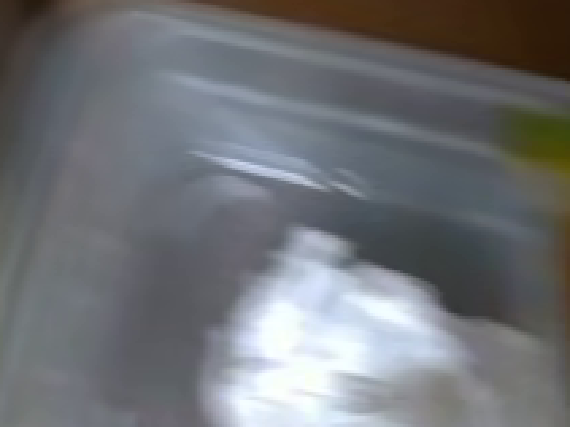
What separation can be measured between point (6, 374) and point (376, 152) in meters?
0.132

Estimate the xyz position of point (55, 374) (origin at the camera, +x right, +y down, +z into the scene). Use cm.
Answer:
(-7.1, 4.9, 26.0)

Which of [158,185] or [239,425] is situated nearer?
[239,425]

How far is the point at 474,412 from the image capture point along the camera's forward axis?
22.0 centimetres

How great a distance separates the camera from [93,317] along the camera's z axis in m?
0.263

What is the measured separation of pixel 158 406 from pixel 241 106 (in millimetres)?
95

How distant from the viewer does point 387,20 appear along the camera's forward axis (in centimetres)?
28.1

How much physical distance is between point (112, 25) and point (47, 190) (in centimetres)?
5.7

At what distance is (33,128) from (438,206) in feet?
0.415

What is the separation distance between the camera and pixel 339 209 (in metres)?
0.271

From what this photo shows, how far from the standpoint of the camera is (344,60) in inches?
10.98

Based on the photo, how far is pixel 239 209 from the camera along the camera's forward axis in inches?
10.62

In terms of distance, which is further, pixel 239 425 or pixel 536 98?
pixel 536 98

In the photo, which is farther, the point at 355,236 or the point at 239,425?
the point at 355,236

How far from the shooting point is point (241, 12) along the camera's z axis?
28.2 centimetres

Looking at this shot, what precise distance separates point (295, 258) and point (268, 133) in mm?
55

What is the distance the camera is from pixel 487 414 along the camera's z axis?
22.0 cm

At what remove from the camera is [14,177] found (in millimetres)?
271

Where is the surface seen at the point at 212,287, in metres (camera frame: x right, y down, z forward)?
(-0.023, 0.023, 0.265)

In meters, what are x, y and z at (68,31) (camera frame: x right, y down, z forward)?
(-0.070, -0.059, 0.279)

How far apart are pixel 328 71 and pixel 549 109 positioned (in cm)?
6.5
